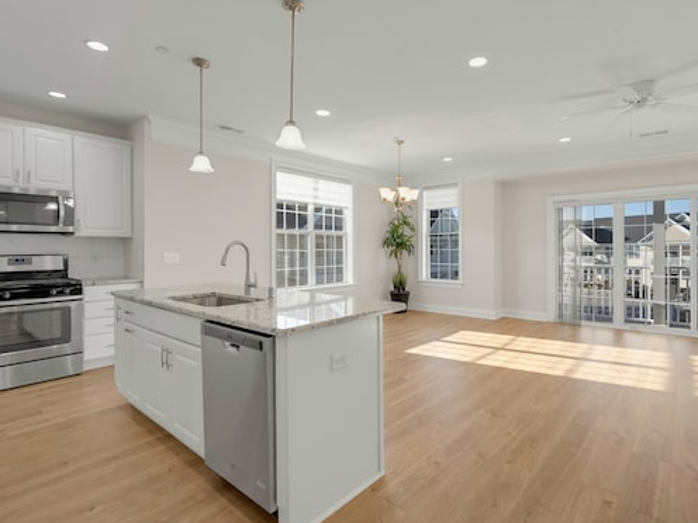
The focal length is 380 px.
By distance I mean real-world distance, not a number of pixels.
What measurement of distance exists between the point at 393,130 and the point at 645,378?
3.96 m

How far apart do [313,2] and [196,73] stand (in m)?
1.55

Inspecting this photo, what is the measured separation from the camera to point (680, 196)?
5.22m

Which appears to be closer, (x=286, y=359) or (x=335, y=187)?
(x=286, y=359)

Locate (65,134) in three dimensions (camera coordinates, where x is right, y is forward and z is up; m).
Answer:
(-3.01, 4.39, 1.37)

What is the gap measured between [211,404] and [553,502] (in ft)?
6.09

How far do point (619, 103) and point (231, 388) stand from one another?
444 centimetres

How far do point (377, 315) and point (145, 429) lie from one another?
2.02m

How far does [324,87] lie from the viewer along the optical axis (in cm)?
367

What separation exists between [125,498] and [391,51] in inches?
132

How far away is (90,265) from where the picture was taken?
482cm

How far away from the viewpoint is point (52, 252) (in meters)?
4.59

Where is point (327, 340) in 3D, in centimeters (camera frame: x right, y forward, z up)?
(-10, 189, -39)

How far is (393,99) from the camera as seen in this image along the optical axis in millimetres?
3903

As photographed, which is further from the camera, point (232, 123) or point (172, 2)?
point (232, 123)

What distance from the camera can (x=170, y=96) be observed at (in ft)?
13.2

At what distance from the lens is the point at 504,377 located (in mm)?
3741

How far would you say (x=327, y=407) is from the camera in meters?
1.89

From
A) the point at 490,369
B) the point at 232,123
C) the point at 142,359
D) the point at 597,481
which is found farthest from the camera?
the point at 232,123

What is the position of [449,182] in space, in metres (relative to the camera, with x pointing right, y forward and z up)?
(1.97, 7.26, 1.54)

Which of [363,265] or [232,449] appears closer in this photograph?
[232,449]

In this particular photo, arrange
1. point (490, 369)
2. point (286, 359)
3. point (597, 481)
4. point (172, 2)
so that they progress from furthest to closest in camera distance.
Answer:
point (490, 369), point (172, 2), point (597, 481), point (286, 359)

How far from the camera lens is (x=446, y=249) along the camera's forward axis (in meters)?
7.50
